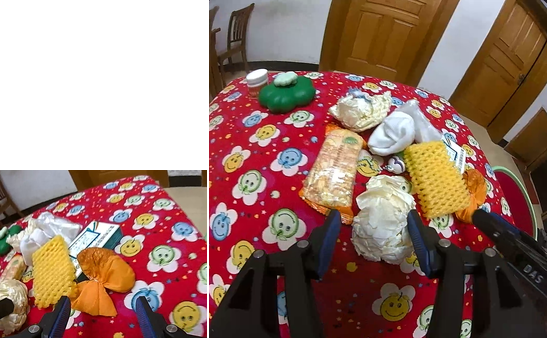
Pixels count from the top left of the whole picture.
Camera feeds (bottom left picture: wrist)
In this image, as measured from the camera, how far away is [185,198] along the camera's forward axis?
1.13 meters

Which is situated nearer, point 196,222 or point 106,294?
point 106,294

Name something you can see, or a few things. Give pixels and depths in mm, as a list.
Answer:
- printed box (95, 240): 185 mm
- orange wrapper (105, 271): 140 mm

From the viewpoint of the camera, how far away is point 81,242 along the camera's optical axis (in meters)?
0.19

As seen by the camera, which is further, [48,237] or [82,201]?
[82,201]

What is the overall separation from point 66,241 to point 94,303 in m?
0.10

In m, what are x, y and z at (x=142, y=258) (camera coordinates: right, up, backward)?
(0.043, -0.005, -0.166)

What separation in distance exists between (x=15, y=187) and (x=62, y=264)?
2087 millimetres

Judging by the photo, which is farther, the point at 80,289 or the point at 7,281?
the point at 7,281

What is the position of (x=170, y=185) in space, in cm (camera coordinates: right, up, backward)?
(65.9, 69.4, -129.5)

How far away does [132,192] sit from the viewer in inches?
11.16

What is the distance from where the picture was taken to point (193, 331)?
0.10 meters

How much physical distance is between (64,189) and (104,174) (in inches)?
19.73

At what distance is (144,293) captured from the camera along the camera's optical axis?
0.14m

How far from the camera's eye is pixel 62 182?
1541 millimetres

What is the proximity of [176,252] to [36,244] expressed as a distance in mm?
177

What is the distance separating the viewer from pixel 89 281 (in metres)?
0.15

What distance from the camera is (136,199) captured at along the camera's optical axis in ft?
0.86
